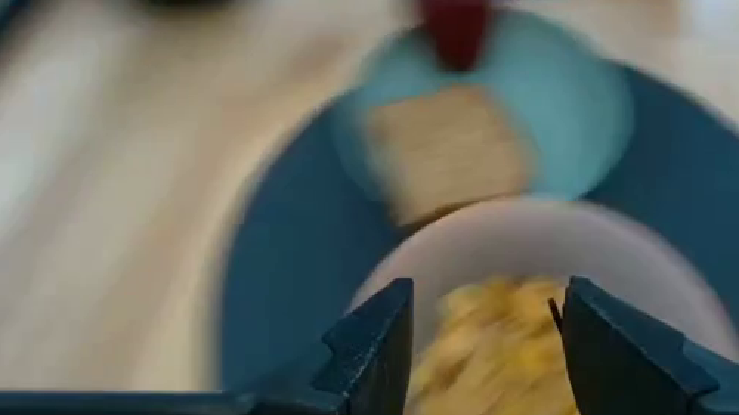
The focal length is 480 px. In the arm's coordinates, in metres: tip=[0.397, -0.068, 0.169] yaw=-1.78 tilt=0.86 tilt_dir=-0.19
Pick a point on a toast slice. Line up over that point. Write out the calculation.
Toast slice: at (450, 142)
Going straight down, the gripper lands at: (466, 394)
Error right in the picture ≈ -0.006 m
Error up in the picture ≈ 0.151 m
Picture right, in the arm's axes = (cos(yaw), sin(yaw)) = (cos(-1.78), sin(-1.78)) = (-0.208, -0.978)
Picture up, in the arm's axes = (-sin(yaw), cos(yaw)) = (0.978, -0.208)
Move = error right × picture right + error up × picture up = -0.006 × (-0.208, -0.978) + 0.151 × (0.978, -0.208) = (0.149, -0.026) m
New position = tip + move = (0.397, -0.068) + (0.149, -0.026) = (0.546, -0.094) m
Length of the move = √(0.149² + (-0.026)²) = 0.151 m
Lined up before moving (within 0.02 m)? 0.151 ≥ 0.02, so no
